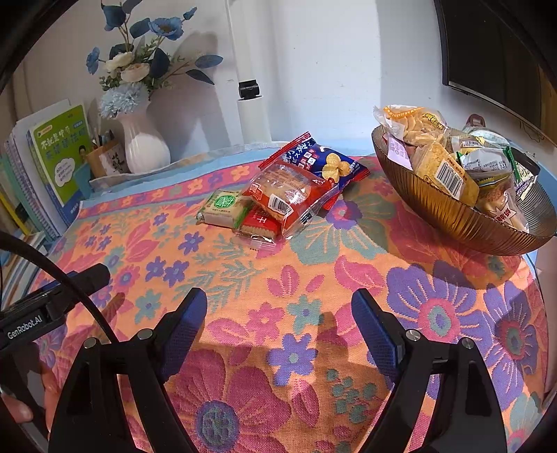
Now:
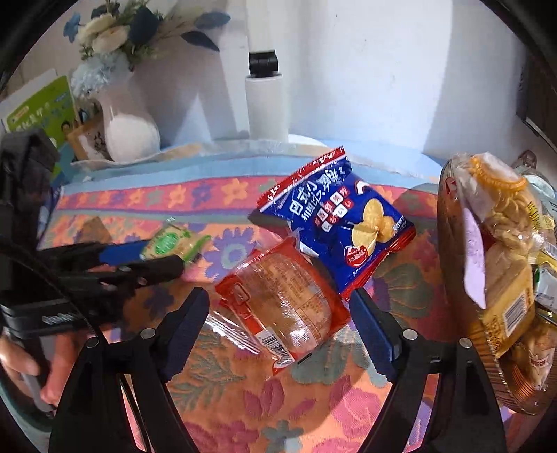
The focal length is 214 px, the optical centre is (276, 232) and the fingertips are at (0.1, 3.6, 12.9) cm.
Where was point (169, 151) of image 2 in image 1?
[181, 161]
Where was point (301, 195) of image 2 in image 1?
[286, 158]
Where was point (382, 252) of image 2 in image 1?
[345, 181]
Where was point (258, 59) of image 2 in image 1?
[245, 86]
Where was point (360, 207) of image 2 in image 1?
[324, 157]
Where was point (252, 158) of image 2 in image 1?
[248, 152]
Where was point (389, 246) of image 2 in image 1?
[350, 179]
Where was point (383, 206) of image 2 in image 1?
[339, 156]
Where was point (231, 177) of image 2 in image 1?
[236, 165]
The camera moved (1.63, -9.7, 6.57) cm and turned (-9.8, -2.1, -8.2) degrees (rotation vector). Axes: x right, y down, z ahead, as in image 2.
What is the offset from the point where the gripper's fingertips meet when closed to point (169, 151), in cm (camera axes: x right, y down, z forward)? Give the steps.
Same point in image 1: (181, 161)
Lens distortion: large, but it has little effect on this depth
With the camera's turn undone = (181, 161) rotated by (9.8, 2.1, 8.2) degrees = (197, 105)
Parallax in y = 105 - 151 = -46 px
Pixels from centre = 105 - 232 = -127 px
Depth = (focal length × move down - pixels from centre × move ahead) / parallax = (214 × (-9.7) - (-127) × 6.57) / (-46) = (-2075.8 - (-834.39)) / (-46) = -1241.41 / (-46) = 27.0 cm
Right of the camera ≈ -15.8 cm
Down from the camera ≈ -12.0 cm
From the fingertips = (right, down, depth) - fingertips = (-15.8, -12.0, 27.0) - (0.1, 3.6, 12.9) = (-15.9, -15.6, 14.1) cm
Between the fingers? no
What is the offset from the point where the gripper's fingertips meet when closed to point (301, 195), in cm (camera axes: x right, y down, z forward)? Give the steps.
Same point in image 1: (286, 158)
Lens distortion: small
With the camera's turn undone = (286, 158) rotated by (9.8, 2.1, 8.2) degrees = (309, 117)
Parallax in y = 117 - 195 = -78 px
Pixels from centre = 117 - 232 = -115 px
Depth = (focal length × move down - pixels from centre × move ahead) / parallax = (214 × (-9.7) - (-115) × 6.57) / (-78) = (-2075.8 - (-755.55)) / (-78) = -1320.25 / (-78) = 16.9 cm
Right of the camera = (x - centre x) × depth / focal length = (301 - 276) × 16.9 / 214 = 2.0 cm
Down from the camera = (y - centre y) × depth / focal length = (195 - 232) × 16.9 / 214 = -2.9 cm
From the fingertips = (right, down, depth) - fingertips = (2.0, -2.9, 16.9) - (0.1, 3.6, 12.9) = (1.9, -6.5, 4.0) cm
Between the fingers? no
